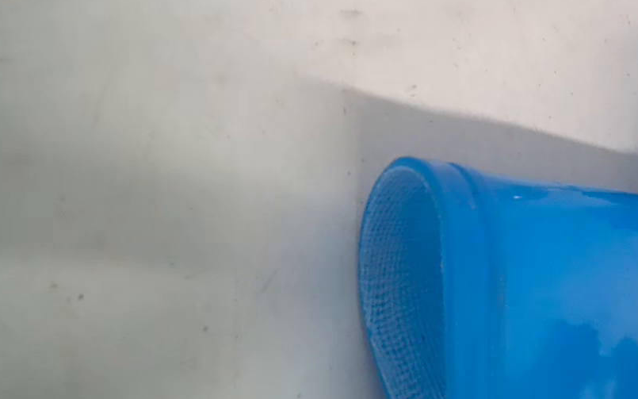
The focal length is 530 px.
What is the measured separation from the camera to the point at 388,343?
5.16 inches

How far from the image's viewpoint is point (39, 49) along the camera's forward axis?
0.11 metres

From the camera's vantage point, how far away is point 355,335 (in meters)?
0.14

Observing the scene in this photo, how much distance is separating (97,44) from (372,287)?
7.7 cm

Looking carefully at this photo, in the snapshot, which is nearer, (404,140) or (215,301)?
(215,301)

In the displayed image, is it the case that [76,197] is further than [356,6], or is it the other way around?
[356,6]

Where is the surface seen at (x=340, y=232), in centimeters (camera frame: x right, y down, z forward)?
(0.7, 0.8, 14.0)

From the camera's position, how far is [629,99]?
23.5 centimetres

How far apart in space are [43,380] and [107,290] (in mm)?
16

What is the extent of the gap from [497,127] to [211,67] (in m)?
0.10

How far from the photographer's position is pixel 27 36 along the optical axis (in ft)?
0.35

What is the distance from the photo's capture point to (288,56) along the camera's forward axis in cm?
13.4

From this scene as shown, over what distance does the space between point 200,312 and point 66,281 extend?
0.03m

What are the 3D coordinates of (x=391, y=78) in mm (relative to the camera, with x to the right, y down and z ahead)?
(21, -33, 151)

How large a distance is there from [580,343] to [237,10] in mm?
119

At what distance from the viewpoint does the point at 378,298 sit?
0.14 m

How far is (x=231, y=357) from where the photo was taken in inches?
4.87

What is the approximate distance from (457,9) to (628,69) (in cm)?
12.8

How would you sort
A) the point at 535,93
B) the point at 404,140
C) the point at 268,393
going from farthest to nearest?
the point at 535,93, the point at 404,140, the point at 268,393

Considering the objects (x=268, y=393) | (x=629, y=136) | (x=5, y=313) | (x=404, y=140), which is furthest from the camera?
(x=629, y=136)

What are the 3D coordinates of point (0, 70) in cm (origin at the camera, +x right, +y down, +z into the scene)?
(-5.1, -2.1, 10.4)

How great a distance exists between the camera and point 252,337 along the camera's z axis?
0.415ft

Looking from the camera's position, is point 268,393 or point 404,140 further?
point 404,140
